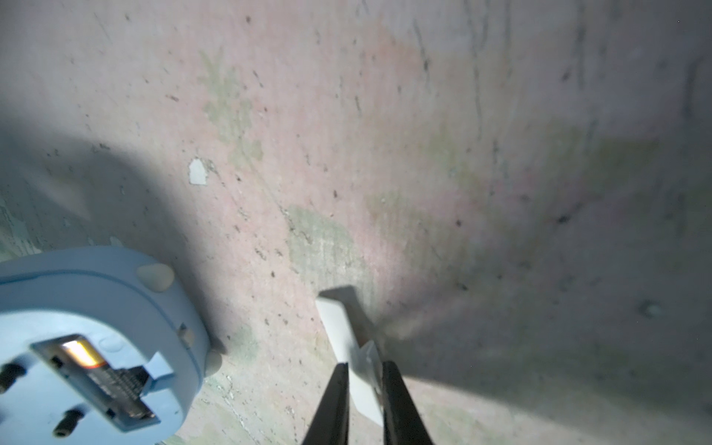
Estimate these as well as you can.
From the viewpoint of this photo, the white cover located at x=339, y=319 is 0.10 m away.
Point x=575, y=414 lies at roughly 0.08 m from the camera.
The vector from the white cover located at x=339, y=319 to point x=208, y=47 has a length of 0.10 m.
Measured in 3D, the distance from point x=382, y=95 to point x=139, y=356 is 0.13 m.
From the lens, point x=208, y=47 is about 0.08 m away.
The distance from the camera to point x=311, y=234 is 0.09 m.
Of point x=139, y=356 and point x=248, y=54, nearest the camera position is point x=248, y=54.
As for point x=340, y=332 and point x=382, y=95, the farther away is point x=340, y=332.
